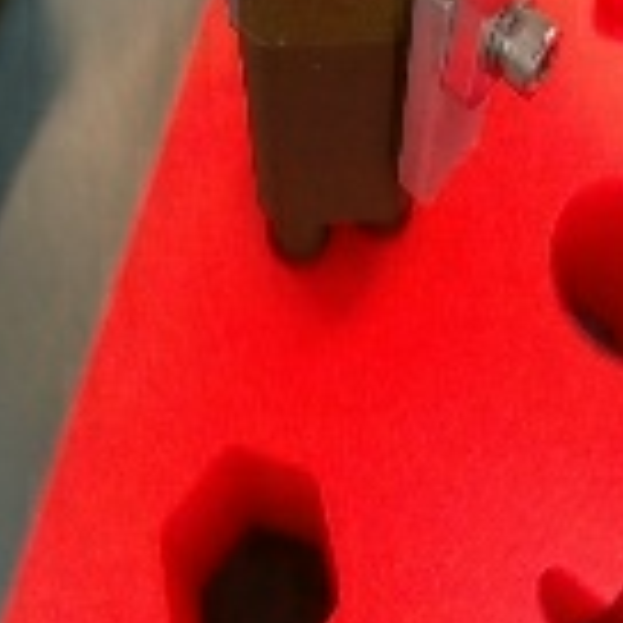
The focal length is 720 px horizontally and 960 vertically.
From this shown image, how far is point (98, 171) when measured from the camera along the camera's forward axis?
0.759 feet

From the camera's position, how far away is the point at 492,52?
0.107 meters

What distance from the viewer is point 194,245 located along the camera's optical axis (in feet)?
0.541

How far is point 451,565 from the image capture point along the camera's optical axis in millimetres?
140

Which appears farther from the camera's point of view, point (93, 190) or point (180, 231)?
point (93, 190)

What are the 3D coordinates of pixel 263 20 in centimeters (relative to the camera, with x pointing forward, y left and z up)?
(12.0, 0.8, 3.8)

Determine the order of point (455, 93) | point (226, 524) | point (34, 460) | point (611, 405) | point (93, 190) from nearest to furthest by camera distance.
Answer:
point (455, 93)
point (611, 405)
point (226, 524)
point (34, 460)
point (93, 190)

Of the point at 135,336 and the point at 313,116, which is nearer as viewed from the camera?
the point at 313,116

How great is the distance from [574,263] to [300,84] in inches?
3.80

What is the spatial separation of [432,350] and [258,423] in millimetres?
39

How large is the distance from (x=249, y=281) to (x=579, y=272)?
0.089m

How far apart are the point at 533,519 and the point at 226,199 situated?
0.085 metres

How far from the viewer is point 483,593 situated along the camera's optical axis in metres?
0.138

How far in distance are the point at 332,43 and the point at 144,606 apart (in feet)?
0.282

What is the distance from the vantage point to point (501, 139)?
0.565ft

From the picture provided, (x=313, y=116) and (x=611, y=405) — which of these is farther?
(x=611, y=405)

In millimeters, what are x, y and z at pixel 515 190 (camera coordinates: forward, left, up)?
(167, -48, 22)

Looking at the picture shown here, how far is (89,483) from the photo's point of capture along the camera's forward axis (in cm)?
14.7

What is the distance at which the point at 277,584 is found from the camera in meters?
0.186

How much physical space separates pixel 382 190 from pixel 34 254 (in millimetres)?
129

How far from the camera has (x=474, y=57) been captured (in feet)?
0.356

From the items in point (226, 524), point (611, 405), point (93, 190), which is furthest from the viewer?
point (93, 190)

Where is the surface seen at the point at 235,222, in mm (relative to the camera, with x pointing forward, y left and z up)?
(167, 18, 16)
